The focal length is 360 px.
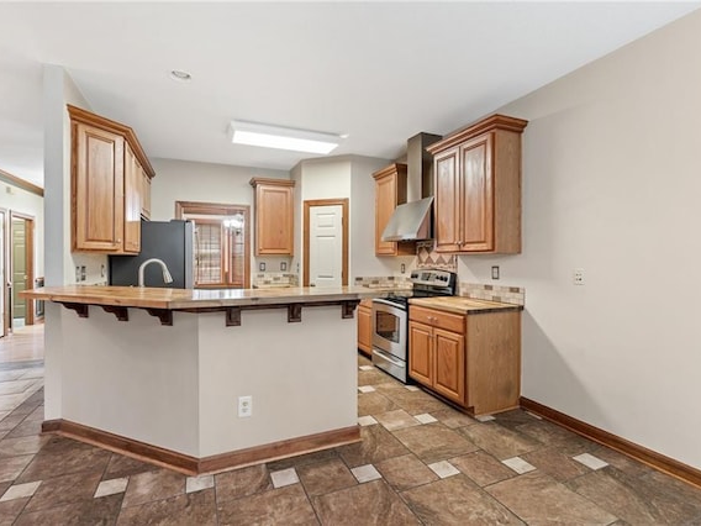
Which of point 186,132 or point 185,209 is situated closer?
point 186,132

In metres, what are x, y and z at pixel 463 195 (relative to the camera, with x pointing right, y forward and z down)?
(1.04, 3.34, -0.62)

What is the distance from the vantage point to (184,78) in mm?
2847

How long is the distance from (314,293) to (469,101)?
2.32 meters

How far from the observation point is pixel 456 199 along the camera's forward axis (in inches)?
135

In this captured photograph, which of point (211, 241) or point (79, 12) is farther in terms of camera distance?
point (211, 241)

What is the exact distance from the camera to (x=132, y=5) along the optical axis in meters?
2.02

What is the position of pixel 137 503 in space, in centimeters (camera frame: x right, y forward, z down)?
(-110, 187, 124)

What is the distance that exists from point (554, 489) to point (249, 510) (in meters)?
1.65

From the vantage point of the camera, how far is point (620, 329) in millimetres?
2452

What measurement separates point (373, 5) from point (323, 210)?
3.21 m

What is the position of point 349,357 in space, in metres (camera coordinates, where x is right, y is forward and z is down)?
(0.00, 2.53, 0.66)

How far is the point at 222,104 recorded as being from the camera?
3.32 metres

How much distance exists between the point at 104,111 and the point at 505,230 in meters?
3.85

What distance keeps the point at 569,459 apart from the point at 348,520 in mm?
1502

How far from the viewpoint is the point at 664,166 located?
2.22 meters

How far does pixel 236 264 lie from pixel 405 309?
11.0ft

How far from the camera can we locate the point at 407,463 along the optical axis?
2263 mm

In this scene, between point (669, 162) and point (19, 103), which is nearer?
point (669, 162)

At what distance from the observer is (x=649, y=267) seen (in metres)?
2.29

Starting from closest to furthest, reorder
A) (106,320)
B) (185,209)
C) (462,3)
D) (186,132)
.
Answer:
(462,3) → (106,320) → (186,132) → (185,209)

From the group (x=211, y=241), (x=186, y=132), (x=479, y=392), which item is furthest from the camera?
(x=211, y=241)

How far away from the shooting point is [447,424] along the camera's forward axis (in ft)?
9.24
